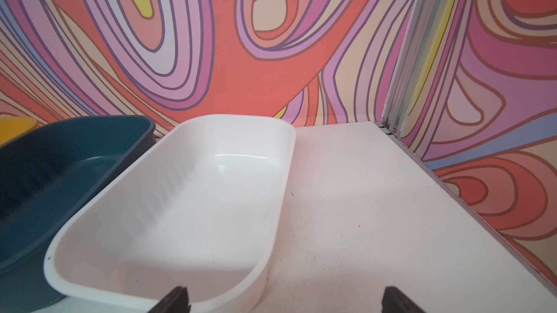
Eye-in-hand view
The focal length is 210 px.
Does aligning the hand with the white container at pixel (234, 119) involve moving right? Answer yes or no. No.
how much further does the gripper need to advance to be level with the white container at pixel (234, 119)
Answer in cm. Approximately 24.9 centimetres.
